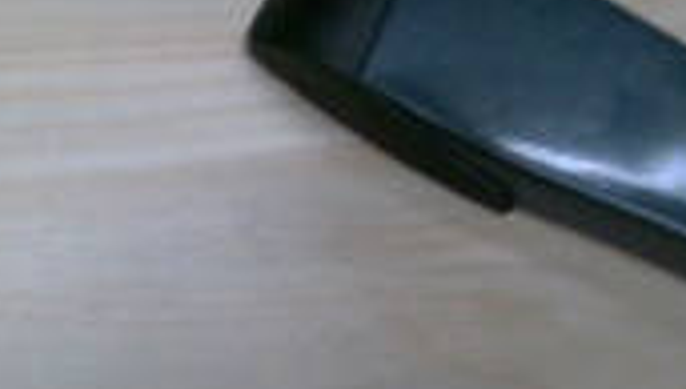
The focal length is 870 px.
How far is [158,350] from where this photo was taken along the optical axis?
0.514 ft

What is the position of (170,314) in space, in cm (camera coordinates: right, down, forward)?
(-3.2, 2.2, 16.0)

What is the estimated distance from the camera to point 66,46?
0.593 feet

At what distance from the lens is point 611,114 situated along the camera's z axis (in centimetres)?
17.0

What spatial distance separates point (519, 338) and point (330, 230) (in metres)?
0.042

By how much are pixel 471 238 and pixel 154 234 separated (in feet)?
0.205

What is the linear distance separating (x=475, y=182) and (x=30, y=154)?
87mm

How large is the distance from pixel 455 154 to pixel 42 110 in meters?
0.081

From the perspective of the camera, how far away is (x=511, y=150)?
0.166 metres

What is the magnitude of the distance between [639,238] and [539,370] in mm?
33

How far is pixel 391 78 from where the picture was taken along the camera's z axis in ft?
0.552

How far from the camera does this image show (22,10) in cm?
18.3

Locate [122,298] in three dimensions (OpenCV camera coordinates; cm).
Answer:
(-4.1, 1.9, 16.0)

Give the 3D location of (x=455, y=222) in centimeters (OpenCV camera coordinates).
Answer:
(2.3, 0.6, 17.7)

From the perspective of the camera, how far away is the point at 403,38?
0.171 m

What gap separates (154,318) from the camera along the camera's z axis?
0.159 meters

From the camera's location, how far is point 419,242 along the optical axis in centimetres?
17.4

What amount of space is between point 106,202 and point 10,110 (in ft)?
0.090
